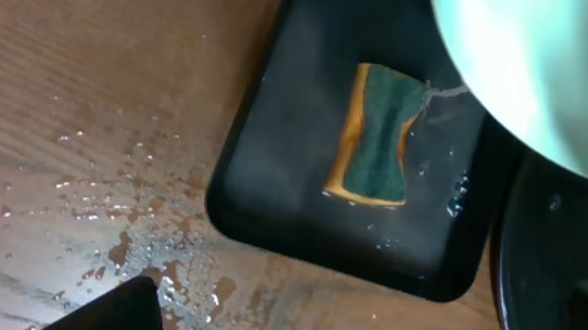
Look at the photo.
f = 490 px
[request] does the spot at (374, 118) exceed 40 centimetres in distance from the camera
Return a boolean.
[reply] False
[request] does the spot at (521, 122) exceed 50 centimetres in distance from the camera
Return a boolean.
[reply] False
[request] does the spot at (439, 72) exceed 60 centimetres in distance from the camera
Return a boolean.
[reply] False
